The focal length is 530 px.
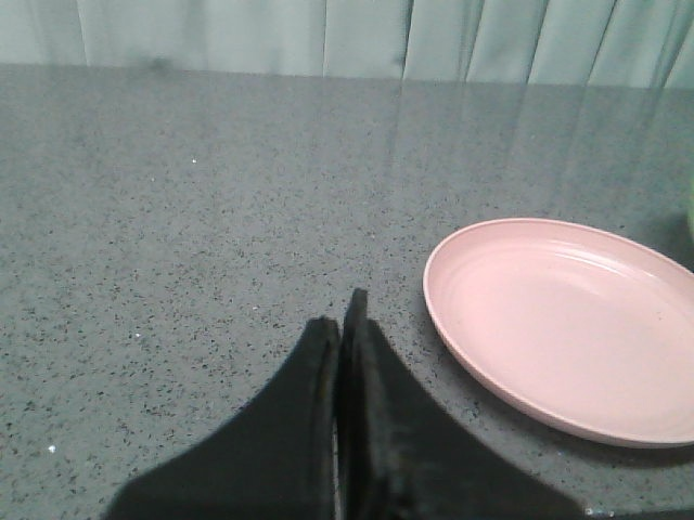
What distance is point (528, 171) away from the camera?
546 millimetres

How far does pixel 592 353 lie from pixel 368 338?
0.270 meters

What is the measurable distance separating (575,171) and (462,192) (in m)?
0.138

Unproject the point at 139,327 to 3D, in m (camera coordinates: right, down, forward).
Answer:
(-0.127, 0.056, 0.326)

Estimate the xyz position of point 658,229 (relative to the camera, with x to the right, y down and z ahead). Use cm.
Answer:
(26.8, -0.6, 46.2)

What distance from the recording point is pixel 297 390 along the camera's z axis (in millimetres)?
86

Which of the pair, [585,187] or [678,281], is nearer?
[678,281]

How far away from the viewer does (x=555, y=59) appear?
784 millimetres

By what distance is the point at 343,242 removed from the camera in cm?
41.7

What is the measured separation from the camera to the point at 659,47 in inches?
31.10

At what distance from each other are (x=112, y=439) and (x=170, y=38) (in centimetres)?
59.4

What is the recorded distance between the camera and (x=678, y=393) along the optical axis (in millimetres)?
302

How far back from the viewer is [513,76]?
0.794 meters

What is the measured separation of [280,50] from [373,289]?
19.12 inches

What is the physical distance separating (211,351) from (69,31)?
22.94 inches

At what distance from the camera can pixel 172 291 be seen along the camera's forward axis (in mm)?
356

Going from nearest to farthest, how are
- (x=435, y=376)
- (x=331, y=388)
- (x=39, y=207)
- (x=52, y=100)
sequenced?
(x=331, y=388) → (x=435, y=376) → (x=39, y=207) → (x=52, y=100)

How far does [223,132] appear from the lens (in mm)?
582

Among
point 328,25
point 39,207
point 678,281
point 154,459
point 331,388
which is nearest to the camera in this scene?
point 331,388

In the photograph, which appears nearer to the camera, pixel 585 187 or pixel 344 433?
pixel 344 433

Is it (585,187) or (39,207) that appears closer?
(39,207)

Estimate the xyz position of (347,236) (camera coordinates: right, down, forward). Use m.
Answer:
(0.000, 0.001, 0.425)

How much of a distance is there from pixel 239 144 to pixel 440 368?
1.139 feet
